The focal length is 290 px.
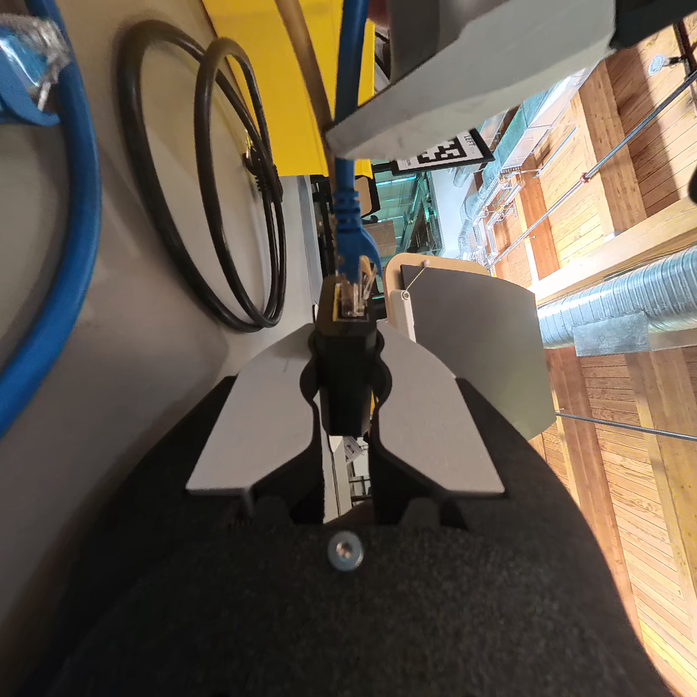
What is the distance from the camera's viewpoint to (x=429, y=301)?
429mm

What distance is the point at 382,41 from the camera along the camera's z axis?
507 millimetres

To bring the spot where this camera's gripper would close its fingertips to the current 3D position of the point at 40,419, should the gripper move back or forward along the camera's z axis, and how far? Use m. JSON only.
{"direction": "back", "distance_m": 0.082}

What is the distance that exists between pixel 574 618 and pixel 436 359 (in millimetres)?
69

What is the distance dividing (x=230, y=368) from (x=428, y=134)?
0.129 m

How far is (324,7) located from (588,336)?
9.952 ft

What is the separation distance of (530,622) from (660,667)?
585.5 centimetres

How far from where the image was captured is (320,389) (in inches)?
4.44

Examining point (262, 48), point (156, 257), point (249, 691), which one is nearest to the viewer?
point (249, 691)

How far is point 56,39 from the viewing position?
64 millimetres

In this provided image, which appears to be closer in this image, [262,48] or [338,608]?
[338,608]

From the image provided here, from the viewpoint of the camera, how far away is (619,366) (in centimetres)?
322.5

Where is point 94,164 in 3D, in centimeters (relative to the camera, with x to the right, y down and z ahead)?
(-6.7, -4.8, 7.7)

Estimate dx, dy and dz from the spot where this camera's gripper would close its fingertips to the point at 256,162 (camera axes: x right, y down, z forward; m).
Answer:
(-0.066, -0.126, 0.070)

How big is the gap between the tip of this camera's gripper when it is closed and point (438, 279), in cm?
34.7

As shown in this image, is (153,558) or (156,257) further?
(156,257)

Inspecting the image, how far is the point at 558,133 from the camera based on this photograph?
3641 mm

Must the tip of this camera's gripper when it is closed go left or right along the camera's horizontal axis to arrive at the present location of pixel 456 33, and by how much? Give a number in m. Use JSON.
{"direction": "right", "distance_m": 0.021}

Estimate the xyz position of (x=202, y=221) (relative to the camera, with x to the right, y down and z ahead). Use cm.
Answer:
(-7.1, -6.2, 14.2)

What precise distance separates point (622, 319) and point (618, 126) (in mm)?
2146

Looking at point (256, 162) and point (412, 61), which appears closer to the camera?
point (412, 61)

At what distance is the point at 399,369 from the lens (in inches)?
3.85

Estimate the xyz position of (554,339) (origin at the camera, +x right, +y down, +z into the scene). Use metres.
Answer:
(2.044, -0.088, 2.901)

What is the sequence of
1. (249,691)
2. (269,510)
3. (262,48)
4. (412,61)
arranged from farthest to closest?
1. (262,48)
2. (412,61)
3. (269,510)
4. (249,691)

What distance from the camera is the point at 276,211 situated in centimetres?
23.0

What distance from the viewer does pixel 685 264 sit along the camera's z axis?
1667 mm

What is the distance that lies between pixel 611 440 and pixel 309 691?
4782 millimetres
